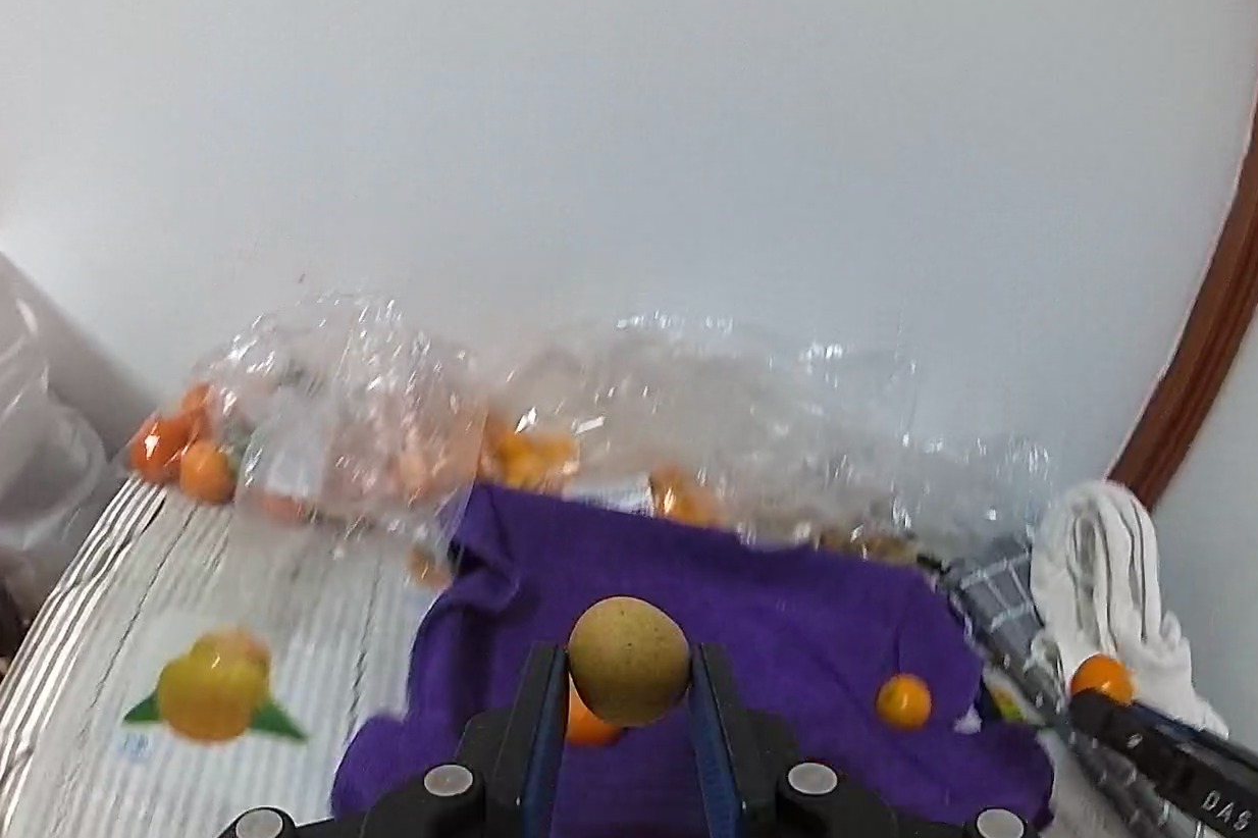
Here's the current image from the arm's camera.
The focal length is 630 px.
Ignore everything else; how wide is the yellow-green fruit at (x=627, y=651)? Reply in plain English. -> roughly 2.2 cm
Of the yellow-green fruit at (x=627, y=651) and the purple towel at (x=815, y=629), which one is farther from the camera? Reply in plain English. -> The purple towel is farther.
